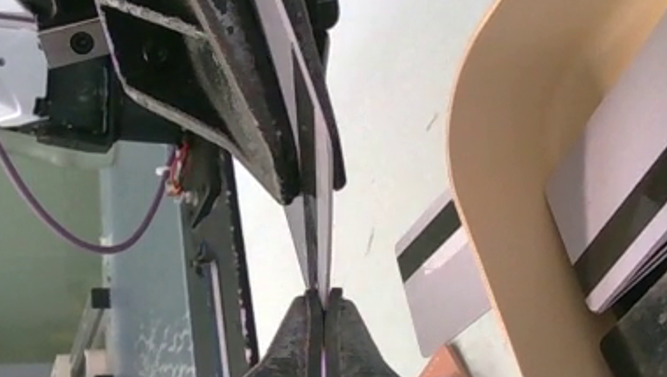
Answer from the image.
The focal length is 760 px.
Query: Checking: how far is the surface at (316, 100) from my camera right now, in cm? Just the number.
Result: 13.3
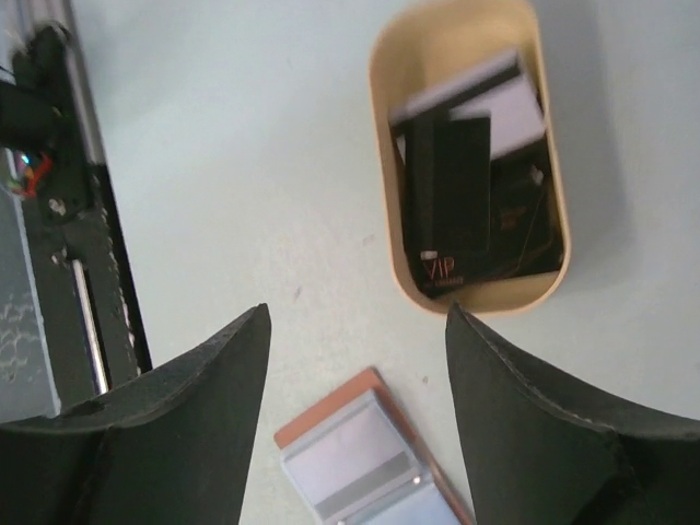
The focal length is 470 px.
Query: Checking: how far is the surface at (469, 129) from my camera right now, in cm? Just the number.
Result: 28.5
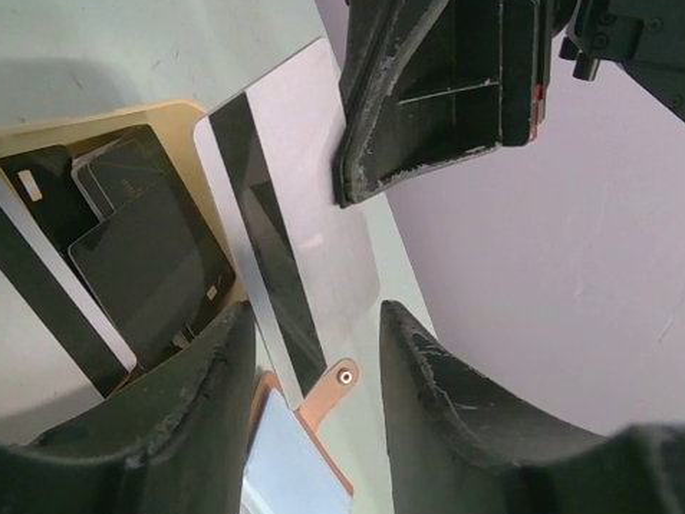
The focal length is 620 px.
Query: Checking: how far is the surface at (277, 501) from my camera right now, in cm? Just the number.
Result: 30.5
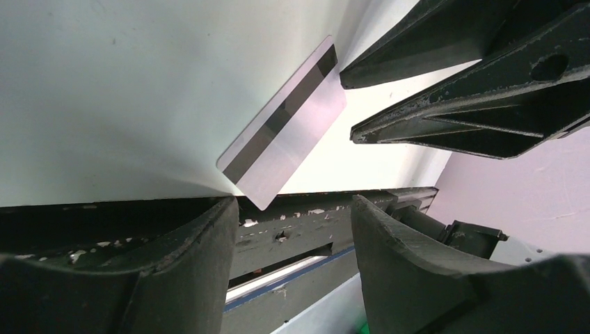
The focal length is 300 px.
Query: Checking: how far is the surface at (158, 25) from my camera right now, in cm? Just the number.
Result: 8.5
